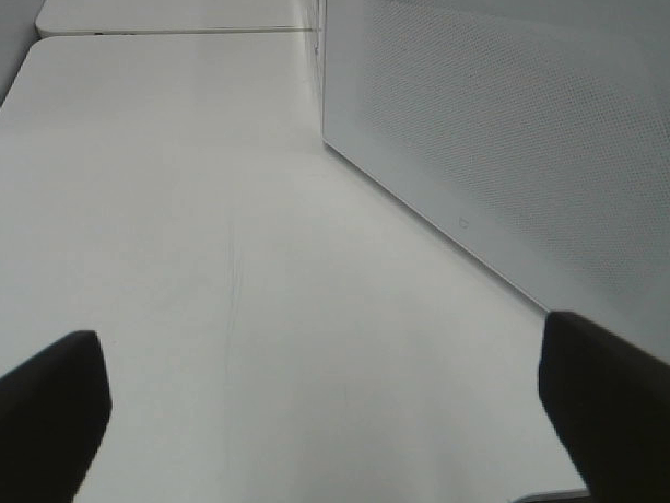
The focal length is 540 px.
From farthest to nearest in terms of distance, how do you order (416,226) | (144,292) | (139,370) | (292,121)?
(292,121) > (416,226) > (144,292) > (139,370)

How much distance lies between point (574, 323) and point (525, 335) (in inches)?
12.66

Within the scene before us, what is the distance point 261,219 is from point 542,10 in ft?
0.917

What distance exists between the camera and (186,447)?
1.169 feet

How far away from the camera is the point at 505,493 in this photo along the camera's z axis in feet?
1.126

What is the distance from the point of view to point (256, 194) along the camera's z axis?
507 mm

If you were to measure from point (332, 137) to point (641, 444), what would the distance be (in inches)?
18.55

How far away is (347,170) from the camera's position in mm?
531

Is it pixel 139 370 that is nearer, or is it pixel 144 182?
pixel 139 370

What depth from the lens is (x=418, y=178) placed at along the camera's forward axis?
0.464m

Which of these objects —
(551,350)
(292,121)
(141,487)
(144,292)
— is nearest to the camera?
(551,350)

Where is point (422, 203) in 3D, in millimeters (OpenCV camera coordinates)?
(78, -42, 478)

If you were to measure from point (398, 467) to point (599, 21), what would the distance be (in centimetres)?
28.4

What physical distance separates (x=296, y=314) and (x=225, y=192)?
5.99 inches

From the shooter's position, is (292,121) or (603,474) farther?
(292,121)

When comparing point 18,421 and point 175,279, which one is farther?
point 175,279

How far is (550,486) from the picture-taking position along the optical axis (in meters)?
0.347

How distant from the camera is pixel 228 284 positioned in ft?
1.438

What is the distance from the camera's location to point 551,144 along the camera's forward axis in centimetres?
34.4

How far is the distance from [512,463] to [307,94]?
1.413 feet

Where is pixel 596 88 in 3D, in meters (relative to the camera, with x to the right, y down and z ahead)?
(0.146, -0.092, 0.303)

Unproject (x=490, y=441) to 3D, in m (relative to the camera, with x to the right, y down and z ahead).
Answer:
(0.102, 0.124, 0.364)

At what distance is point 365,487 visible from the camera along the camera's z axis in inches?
13.51
